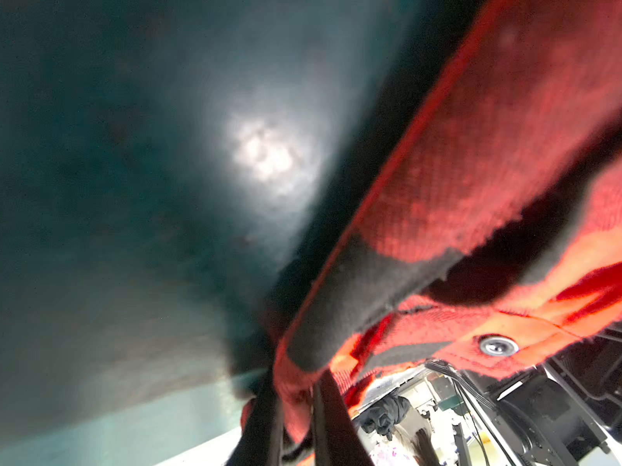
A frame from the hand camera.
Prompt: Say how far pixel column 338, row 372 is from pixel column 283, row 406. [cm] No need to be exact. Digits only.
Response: 3

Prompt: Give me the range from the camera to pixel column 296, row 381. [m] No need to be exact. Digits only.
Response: 0.07

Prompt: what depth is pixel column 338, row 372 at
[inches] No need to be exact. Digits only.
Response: 4

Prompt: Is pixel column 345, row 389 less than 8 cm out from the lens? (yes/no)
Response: no

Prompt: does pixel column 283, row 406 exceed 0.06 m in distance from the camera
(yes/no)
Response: yes

